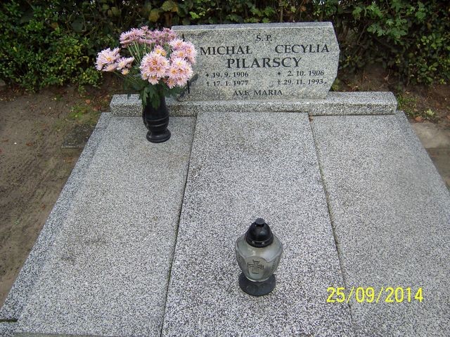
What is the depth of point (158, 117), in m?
2.161
